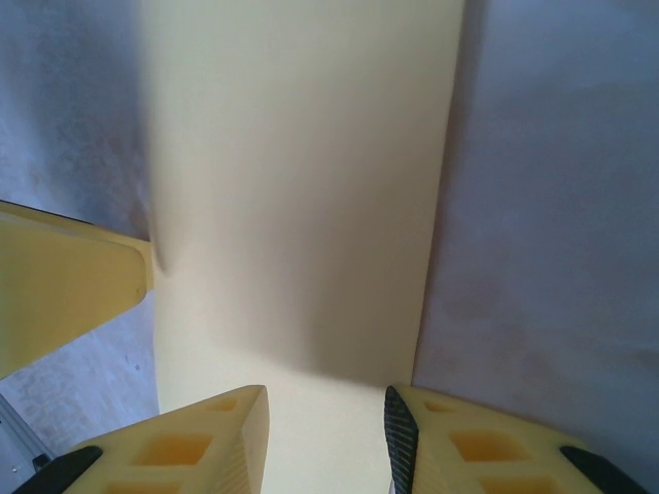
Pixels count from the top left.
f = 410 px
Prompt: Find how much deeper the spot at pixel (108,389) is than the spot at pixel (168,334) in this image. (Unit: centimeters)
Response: 6.6

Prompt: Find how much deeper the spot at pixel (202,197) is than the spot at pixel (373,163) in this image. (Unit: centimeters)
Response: 3.8

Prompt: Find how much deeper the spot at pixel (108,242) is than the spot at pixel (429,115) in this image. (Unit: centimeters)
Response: 3.6

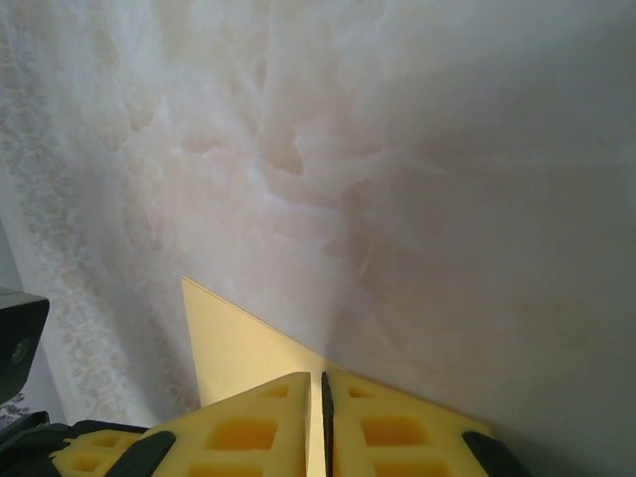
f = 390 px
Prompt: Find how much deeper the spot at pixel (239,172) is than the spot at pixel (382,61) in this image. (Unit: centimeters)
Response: 3.6

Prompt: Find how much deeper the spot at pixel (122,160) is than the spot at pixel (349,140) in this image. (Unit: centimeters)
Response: 8.0

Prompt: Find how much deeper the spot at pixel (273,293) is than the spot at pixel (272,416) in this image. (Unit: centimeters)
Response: 3.3

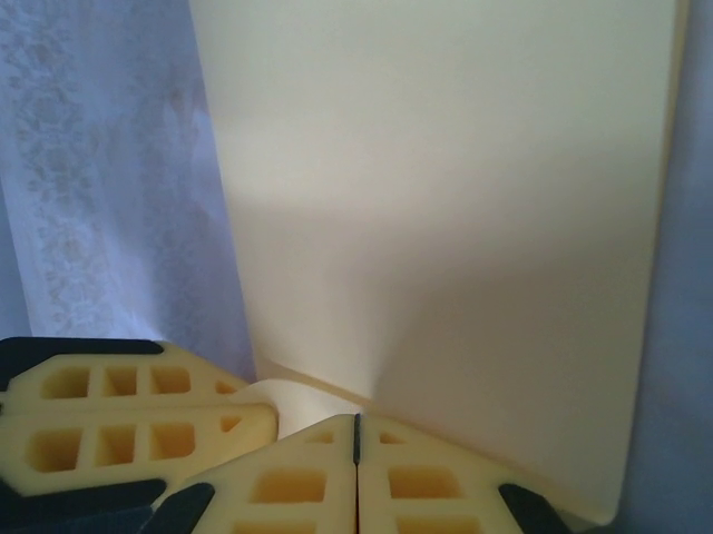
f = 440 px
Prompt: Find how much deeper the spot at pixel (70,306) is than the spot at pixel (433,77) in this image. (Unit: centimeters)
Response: 25.2

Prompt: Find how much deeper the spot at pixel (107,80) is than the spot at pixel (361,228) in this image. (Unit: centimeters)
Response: 8.9

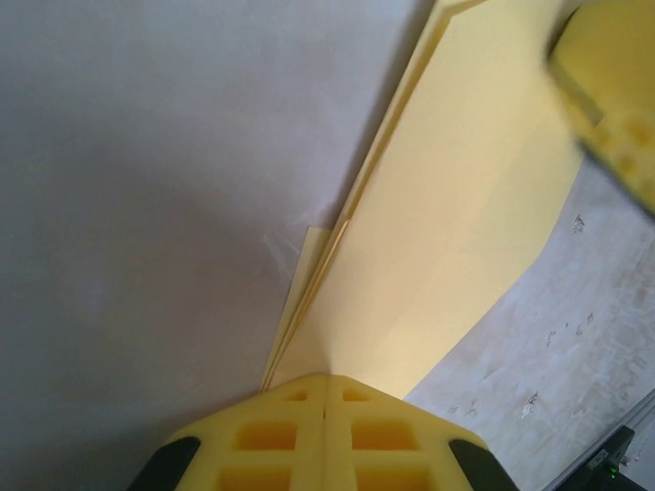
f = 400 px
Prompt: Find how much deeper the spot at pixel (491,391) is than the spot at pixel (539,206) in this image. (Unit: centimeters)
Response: 3.0

